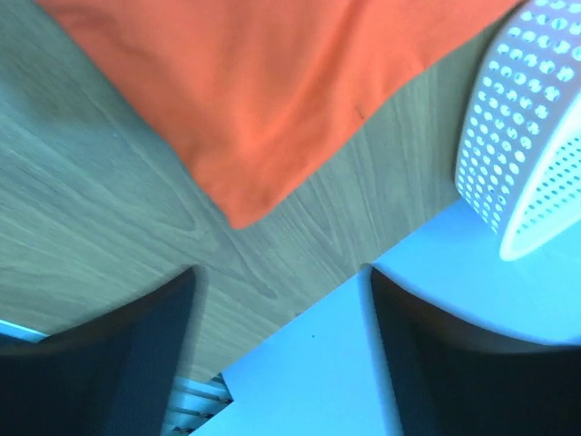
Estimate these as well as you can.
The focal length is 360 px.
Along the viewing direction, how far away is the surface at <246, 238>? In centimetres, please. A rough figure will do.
Approx. 27 cm
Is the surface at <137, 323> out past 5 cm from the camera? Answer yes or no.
Yes
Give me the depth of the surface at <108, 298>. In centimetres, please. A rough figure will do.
Approx. 24 cm
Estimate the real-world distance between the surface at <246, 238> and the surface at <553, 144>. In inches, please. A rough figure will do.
Approx. 8 in
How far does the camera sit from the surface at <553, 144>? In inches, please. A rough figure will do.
Approx. 9 in
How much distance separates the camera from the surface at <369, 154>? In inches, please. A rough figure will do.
Approx. 11 in
